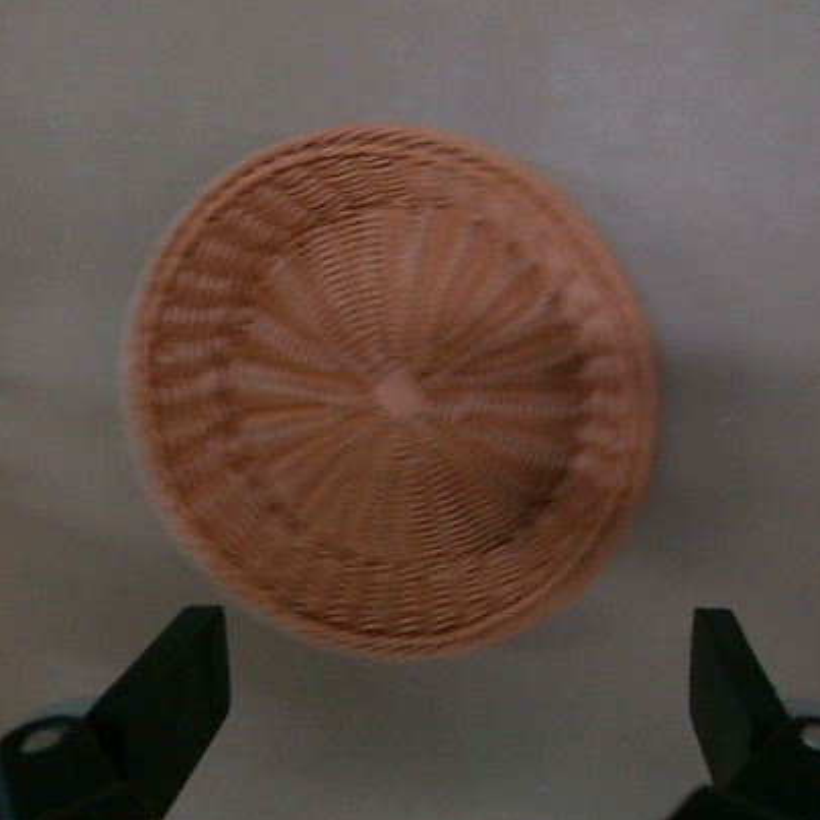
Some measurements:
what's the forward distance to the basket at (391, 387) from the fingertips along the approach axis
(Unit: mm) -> 306
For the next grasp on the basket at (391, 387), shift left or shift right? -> left
